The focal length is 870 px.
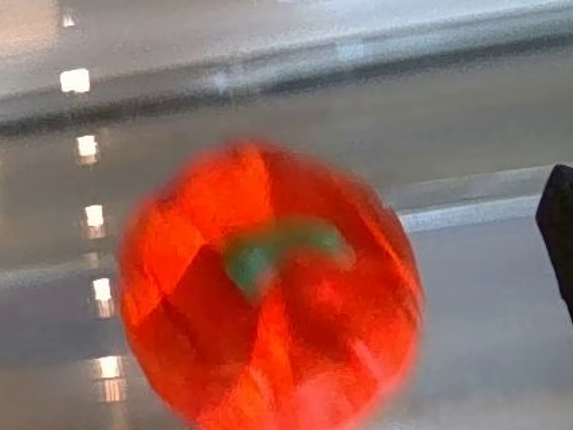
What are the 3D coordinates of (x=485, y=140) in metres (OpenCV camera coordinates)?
(0.068, -0.026, 0.319)

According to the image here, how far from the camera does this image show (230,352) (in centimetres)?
18.8

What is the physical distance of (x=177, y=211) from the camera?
0.637ft

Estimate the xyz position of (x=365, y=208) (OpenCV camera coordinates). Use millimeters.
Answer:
(17, -1, 198)

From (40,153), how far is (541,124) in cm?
18.3

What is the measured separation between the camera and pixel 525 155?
317mm

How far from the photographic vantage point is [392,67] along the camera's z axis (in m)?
0.329

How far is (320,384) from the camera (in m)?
0.195

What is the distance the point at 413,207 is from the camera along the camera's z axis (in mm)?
312

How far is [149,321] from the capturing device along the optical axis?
0.192m

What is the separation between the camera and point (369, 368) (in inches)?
7.86

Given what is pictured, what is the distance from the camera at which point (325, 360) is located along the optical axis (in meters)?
0.193

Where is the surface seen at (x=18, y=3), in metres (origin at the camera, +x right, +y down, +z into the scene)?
(-0.094, -0.074, 0.292)
